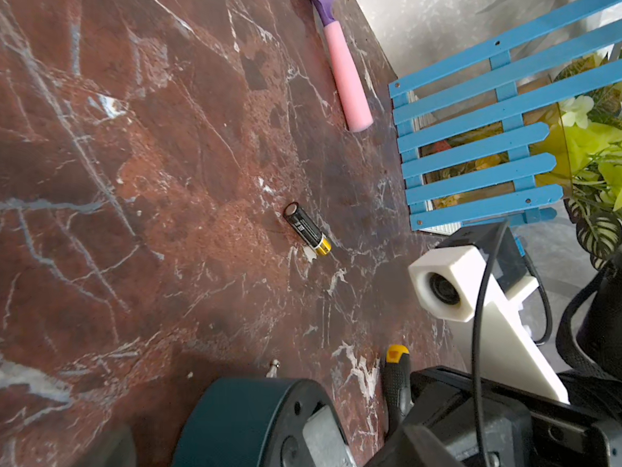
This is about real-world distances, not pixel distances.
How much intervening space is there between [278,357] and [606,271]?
19.1cm

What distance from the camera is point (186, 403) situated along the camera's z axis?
0.161 metres

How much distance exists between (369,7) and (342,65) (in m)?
0.233

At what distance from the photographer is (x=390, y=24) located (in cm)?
57.7

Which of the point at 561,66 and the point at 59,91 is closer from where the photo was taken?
the point at 59,91

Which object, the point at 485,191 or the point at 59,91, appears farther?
the point at 485,191

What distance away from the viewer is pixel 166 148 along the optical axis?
0.585 ft

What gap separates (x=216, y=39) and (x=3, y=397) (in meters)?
0.215

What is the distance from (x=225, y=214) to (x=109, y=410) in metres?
0.113

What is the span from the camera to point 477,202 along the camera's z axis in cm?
49.9

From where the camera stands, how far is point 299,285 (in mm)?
264

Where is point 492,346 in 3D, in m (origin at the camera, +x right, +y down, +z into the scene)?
(0.093, 0.056, 0.201)

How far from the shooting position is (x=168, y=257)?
0.550 ft

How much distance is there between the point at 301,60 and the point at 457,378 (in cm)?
26.9

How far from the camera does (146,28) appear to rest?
0.593 ft

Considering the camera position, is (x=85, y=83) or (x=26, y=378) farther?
(x=85, y=83)

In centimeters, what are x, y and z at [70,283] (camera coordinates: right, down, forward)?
(-9.3, 1.8, 12.6)

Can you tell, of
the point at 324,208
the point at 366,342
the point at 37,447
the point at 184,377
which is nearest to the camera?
the point at 37,447

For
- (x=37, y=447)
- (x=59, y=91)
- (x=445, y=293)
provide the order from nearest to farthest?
(x=37, y=447)
(x=59, y=91)
(x=445, y=293)

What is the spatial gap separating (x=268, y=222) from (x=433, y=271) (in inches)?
4.25

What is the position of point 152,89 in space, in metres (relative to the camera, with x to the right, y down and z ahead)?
(-0.082, -0.069, 0.177)

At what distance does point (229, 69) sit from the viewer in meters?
0.236

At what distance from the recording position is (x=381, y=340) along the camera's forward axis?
376mm
